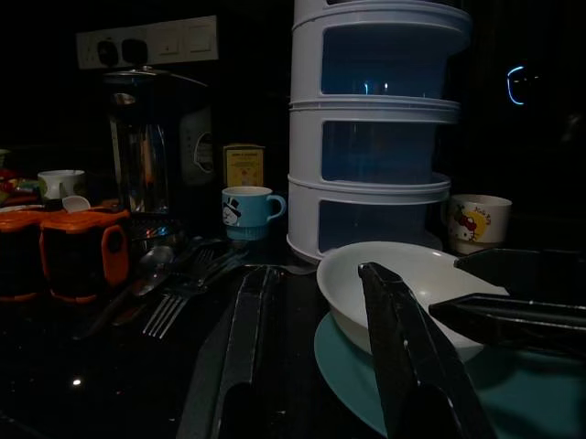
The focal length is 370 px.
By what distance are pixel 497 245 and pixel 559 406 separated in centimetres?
34.0

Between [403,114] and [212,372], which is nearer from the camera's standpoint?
[212,372]

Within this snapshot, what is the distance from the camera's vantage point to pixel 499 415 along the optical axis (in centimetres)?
23.9

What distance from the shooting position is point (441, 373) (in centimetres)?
6.8

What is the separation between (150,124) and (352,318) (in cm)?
45.4

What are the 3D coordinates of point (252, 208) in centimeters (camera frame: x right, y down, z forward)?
(-6.9, -1.2, 60.6)

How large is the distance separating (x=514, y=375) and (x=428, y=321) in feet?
0.852

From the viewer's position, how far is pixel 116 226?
1.374 feet

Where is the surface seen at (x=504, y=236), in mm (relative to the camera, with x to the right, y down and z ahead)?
(314, 31, 556)

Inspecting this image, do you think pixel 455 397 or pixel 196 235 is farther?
pixel 196 235

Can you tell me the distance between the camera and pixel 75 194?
75.5cm

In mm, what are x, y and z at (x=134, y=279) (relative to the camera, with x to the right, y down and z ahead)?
(-191, 76, 443)

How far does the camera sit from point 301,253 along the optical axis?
527 millimetres

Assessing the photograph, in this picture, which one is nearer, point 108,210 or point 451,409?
point 451,409

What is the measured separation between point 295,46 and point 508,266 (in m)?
0.385

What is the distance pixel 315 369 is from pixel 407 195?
0.841 feet

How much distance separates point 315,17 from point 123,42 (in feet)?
1.692

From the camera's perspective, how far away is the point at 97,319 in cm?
36.5

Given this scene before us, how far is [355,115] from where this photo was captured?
448mm

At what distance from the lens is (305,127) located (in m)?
0.494

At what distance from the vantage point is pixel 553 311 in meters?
0.172

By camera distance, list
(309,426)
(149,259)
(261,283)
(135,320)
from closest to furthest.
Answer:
(261,283) < (309,426) < (135,320) < (149,259)

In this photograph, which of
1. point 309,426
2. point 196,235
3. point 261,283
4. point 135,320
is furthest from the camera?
point 196,235
